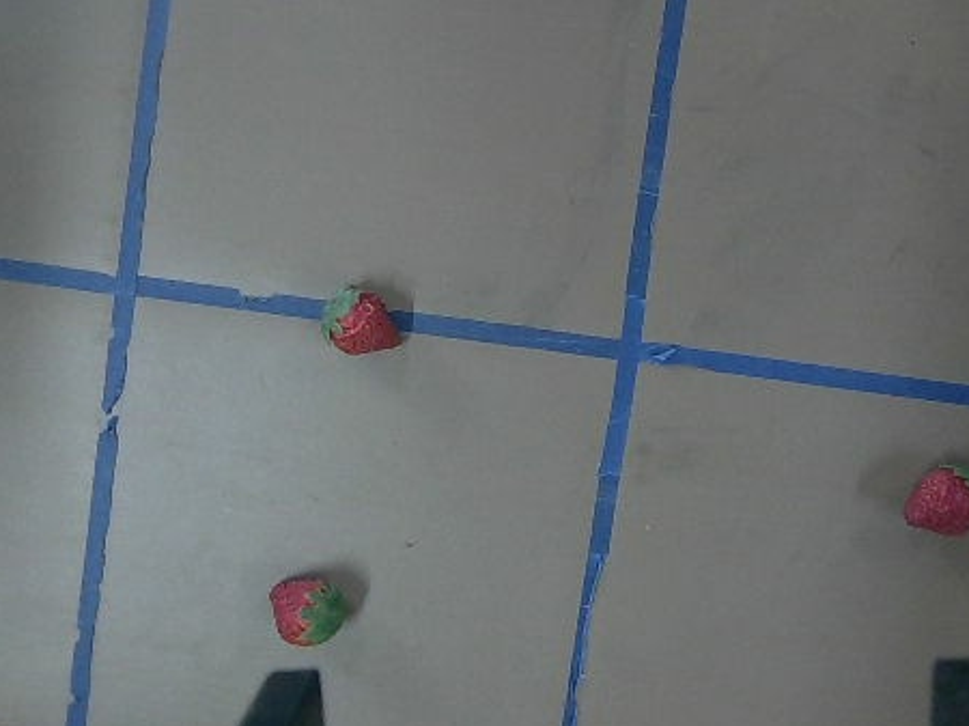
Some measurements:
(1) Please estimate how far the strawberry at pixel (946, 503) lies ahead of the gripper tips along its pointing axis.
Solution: approximately 30.3 centimeters
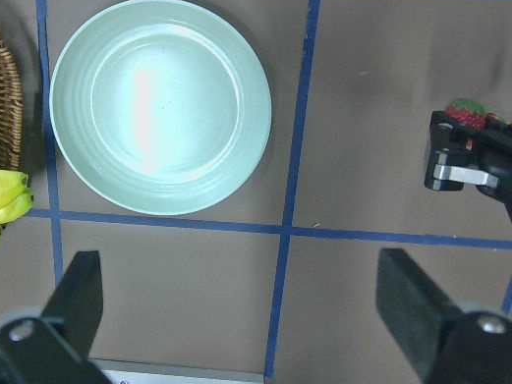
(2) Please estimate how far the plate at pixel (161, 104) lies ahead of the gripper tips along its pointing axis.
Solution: approximately 27.3 centimeters
